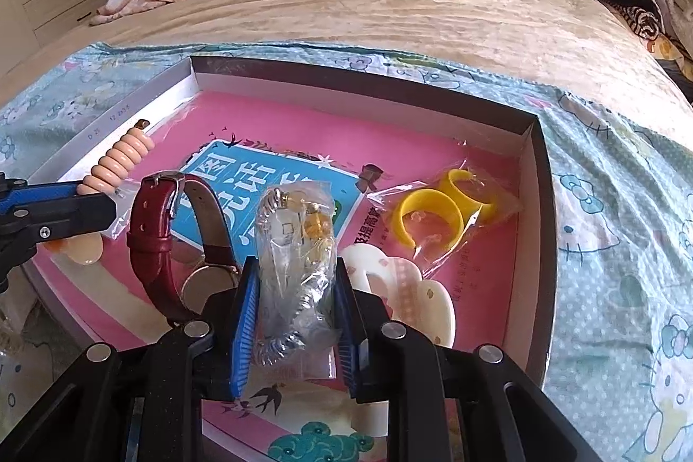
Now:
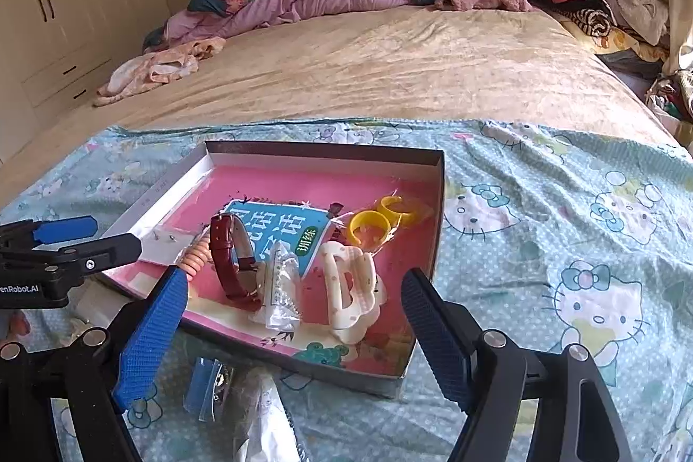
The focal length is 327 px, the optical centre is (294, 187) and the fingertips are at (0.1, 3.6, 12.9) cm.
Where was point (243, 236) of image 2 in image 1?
[211, 207]
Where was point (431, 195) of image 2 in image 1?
[511, 179]
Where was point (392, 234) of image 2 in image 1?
[463, 235]
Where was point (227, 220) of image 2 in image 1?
[168, 188]
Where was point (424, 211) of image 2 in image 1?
[507, 203]
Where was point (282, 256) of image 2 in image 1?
[280, 245]
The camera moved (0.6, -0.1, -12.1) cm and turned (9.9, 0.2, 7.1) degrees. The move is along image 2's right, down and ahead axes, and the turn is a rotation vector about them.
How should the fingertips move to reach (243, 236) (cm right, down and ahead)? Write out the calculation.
Same point in image 1: (211, 207)
Lens distortion: small
Corrected for the turn = (211, 207) rotated by (-9.9, -0.2, -7.1) degrees = (214, 275)
Disparity in y = 275 - 236 = 39 px
Pixels from centre = 275 - 187 = 88 px
Depth = (focal length × move down - pixels from centre × move ahead) / disparity = (327 × (-0.1) - 88 × (-12.1)) / 39 = (-32.7 - (-1064.8)) / 39 = 1032.1 / 39 = 26.5 cm
Right of the camera = (x - centre x) × depth / focal length = (243 - 294) × 26.5 / 327 = -4.1 cm
Down from the camera = (y - centre y) × depth / focal length = (236 - 187) × 26.5 / 327 = 4.0 cm
From the fingertips = (right, down, depth) - fingertips = (-4.1, 4.0, 26.5) - (0.1, 3.6, 12.9) = (-4.2, 0.4, 13.6) cm
Would closing now pinch that exact spot? no
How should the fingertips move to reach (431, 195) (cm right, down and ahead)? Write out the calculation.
Same point in image 1: (511, 179)
Lens distortion: too large to triangulate
Depth ≈ 29.5 cm
Right of the camera ≈ 13.3 cm
Down from the camera ≈ 0.9 cm
From the fingertips = (right, down, depth) - fingertips = (13.3, 0.9, 29.5) - (0.1, 3.6, 12.9) = (13.2, -2.7, 16.6) cm
Would closing now pinch that exact spot? no
